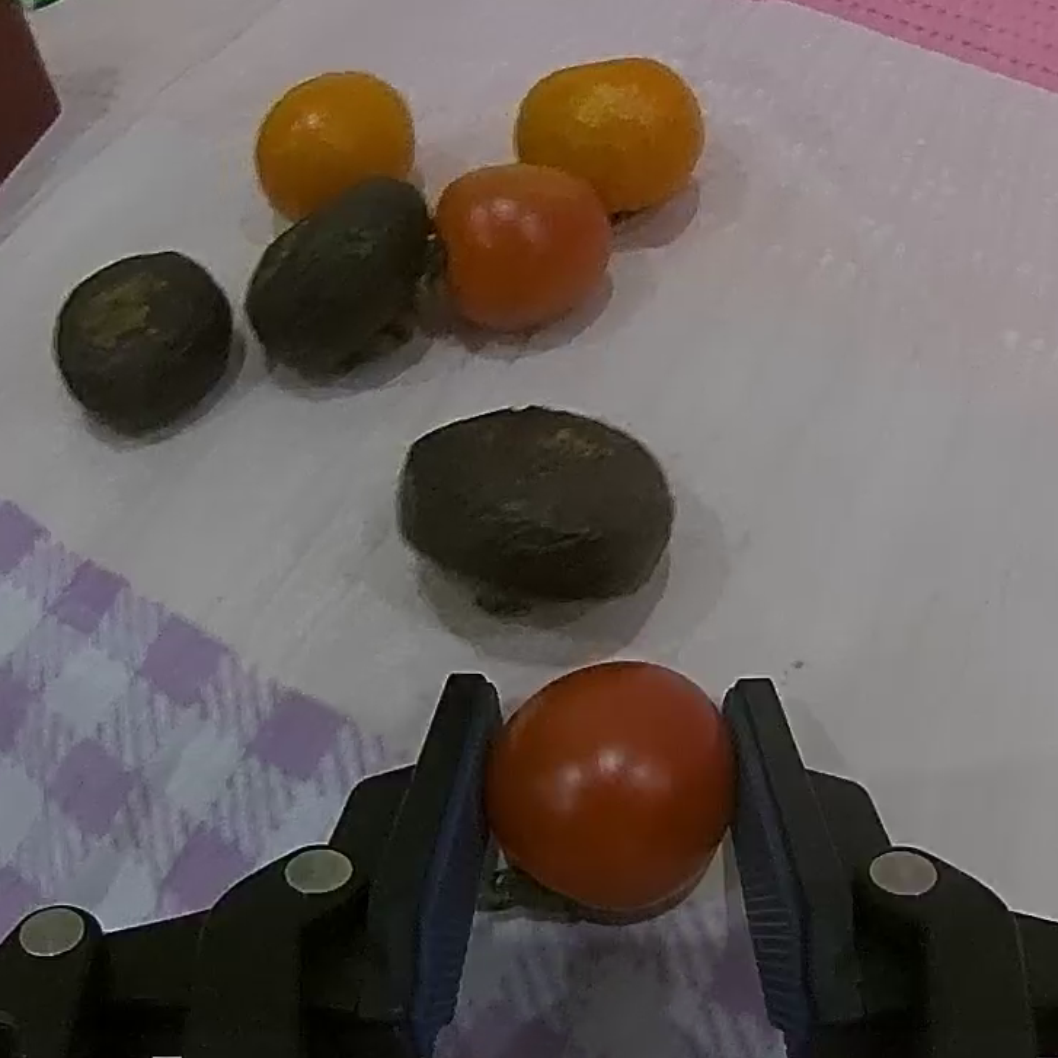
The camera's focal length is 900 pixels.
between the dark brown round fruit at pixel [144, 328] and the tomato at pixel [613, 780] which is further from camera
Reply in plain English.
Farther: the dark brown round fruit

I'm curious how wide the tomato at pixel [613, 780] is. (Unit: cm) Round it. Reply in plain English.
I'd say 3 centimeters.

